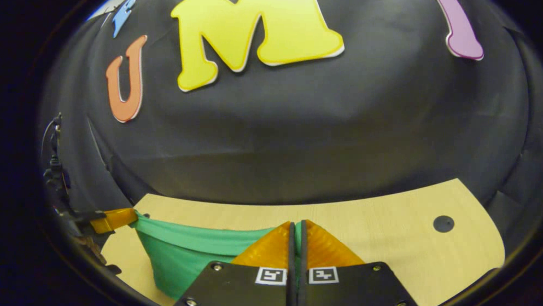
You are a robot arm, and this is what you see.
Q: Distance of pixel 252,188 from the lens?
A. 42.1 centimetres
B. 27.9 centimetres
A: A. 42.1 centimetres
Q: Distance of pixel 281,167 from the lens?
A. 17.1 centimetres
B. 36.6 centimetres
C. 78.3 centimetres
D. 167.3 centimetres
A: B. 36.6 centimetres
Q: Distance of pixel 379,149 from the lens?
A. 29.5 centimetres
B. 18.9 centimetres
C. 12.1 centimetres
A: A. 29.5 centimetres
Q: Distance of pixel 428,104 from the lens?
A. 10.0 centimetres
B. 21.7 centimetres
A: B. 21.7 centimetres
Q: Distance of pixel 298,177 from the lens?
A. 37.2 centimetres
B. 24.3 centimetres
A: A. 37.2 centimetres
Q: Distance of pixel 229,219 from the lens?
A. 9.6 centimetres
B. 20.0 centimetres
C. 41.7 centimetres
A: C. 41.7 centimetres
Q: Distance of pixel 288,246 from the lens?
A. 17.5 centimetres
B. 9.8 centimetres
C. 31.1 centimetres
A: B. 9.8 centimetres
